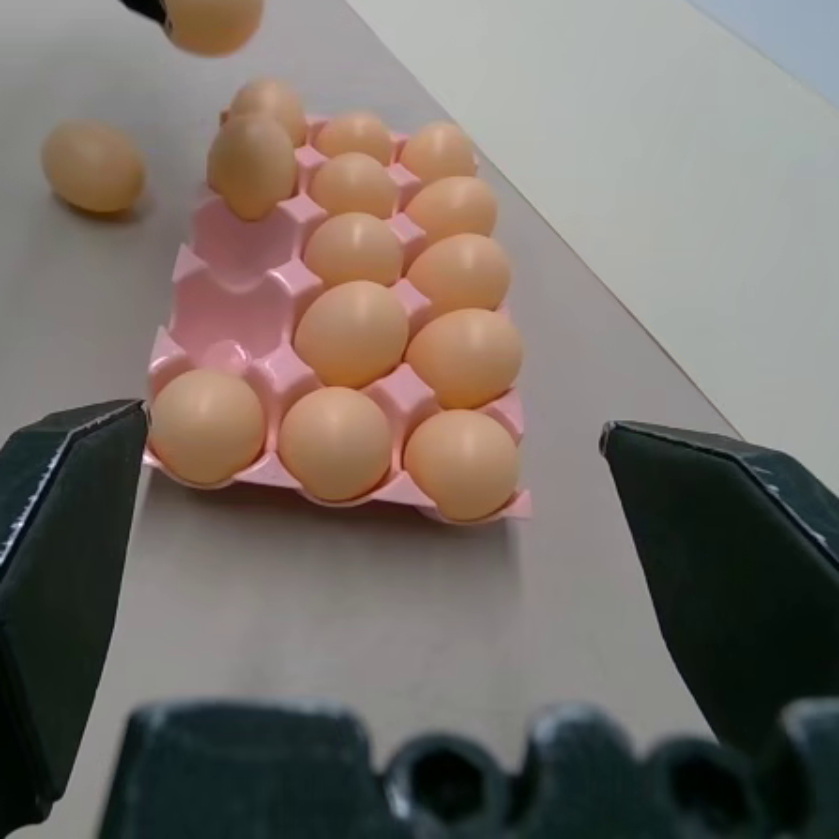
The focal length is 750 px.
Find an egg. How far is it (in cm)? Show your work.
Pixel: (333, 436)
Edges: (297, 403), (376, 482)
Apparent size = √((376 - 297)² + (482 - 403)²) = 112 px
True size ≈ 3.6 cm
Depth = focal length × true size / apparent size = 750 × 3.6 / 112 = 24.1 cm
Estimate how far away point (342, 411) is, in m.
0.236
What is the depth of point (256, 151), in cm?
32.1
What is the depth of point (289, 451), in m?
0.233
